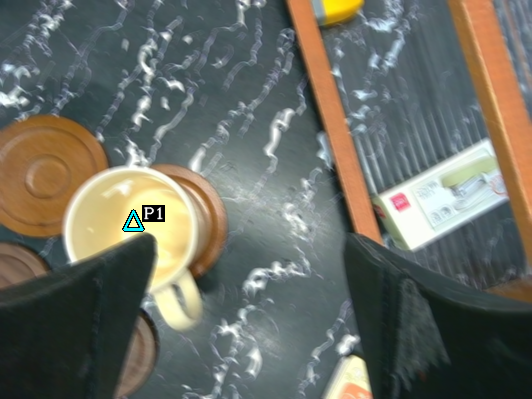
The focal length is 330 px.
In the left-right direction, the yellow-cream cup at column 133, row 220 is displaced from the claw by 4.2 inches to the left.
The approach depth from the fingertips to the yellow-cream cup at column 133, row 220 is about 3.6 inches.
